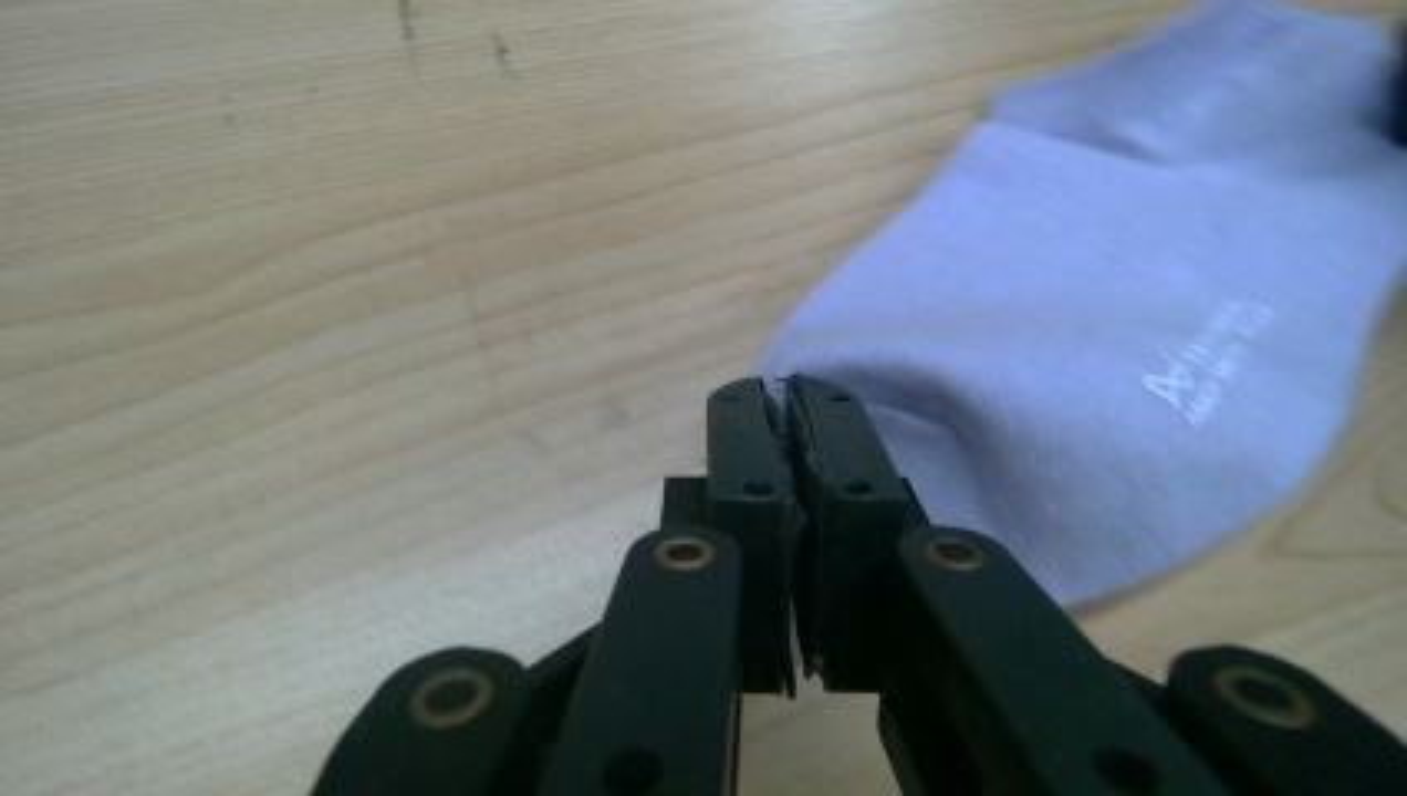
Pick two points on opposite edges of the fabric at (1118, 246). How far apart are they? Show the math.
True size ≈ 10.0 cm
Endpoints: (985, 120), (1329, 446)
Apparent size = √((1329 − 985)² + (446 − 120)²) = 474 px
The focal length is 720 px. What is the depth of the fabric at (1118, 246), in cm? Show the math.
Distance = focal length × true size / apparent size = 720 × 10.0 / 474 = 15.2 cm
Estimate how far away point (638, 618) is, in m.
0.06
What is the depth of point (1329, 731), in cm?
5.2
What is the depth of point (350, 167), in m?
0.16
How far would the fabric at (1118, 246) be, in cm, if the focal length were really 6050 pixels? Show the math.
Distance = focal length × true size / apparent size = 6050 × 10.0 / 474 = 127.6 cm
